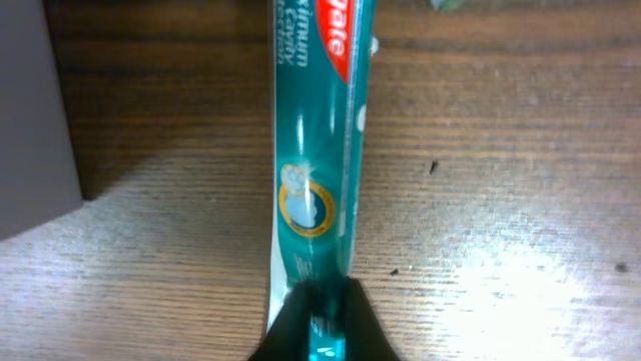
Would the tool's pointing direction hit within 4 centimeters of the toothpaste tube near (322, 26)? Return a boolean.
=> false
